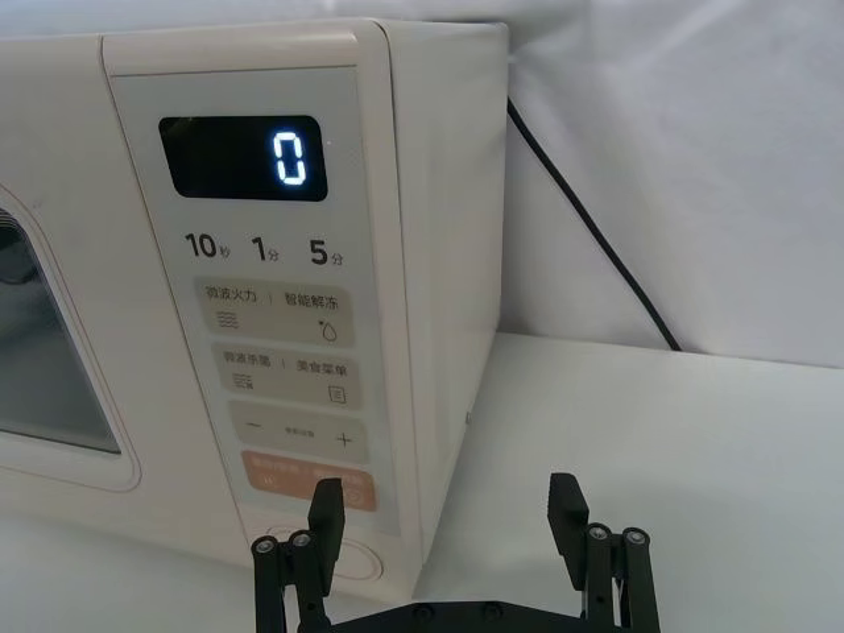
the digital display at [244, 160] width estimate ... 1.0 in
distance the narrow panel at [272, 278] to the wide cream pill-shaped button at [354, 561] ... 5.5 in
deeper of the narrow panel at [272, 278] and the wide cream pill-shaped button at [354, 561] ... the wide cream pill-shaped button
